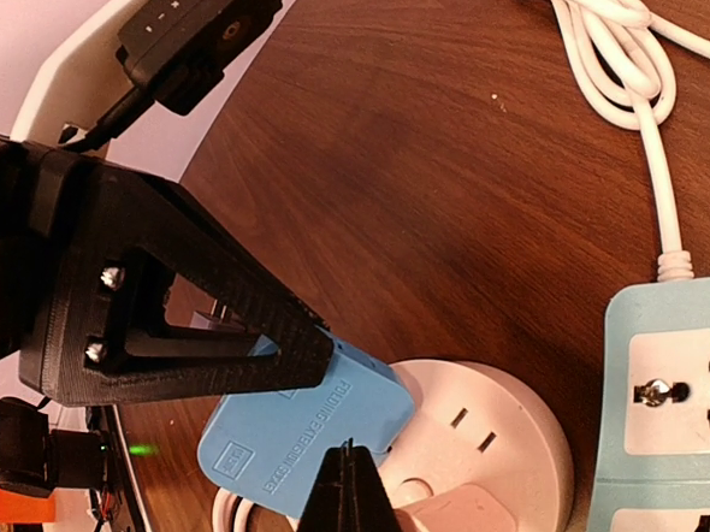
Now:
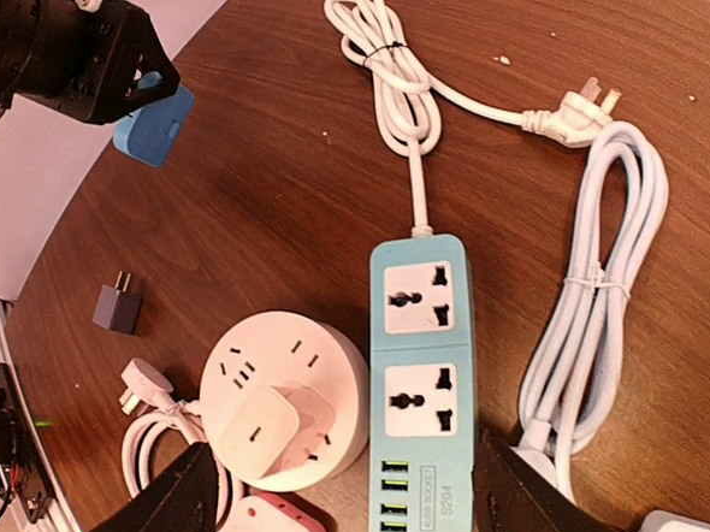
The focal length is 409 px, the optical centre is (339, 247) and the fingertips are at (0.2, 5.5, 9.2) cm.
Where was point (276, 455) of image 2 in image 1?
out of view
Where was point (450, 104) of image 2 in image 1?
[676, 47]
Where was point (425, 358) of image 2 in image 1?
[684, 498]
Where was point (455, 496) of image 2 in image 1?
out of view
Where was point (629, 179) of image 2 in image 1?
out of view
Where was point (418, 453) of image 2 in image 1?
out of view
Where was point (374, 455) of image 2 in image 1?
out of view
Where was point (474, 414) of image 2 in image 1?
out of view
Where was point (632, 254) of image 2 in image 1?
out of view
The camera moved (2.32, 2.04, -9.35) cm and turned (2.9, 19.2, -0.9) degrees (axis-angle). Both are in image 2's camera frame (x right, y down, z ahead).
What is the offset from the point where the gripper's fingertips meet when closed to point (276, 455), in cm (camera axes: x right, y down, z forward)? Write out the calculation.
Match in image 1: out of view, so can't triangulate
Estimated depth ≈ 15.3 cm
Right of the camera ≈ -2.6 cm
Down from the camera ≈ 8.6 cm
Offset = (right, down, depth) − fingertips = (-2.6, 8.6, 15.3) − (0.2, 5.5, 9.2) = (-2.8, 3.1, 6.1) cm
Between the fingers? no
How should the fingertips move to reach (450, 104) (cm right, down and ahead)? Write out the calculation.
Match in image 1: (676, 47)
Lens distortion: too large to triangulate
Estimated depth ≈ 25.9 cm
Right of the camera ≈ 7.6 cm
Down from the camera ≈ -9.8 cm
Offset = (right, down, depth) − fingertips = (7.6, -9.8, 25.9) − (0.2, 5.5, 9.2) = (7.4, -15.3, 16.7) cm
Between the fingers? no
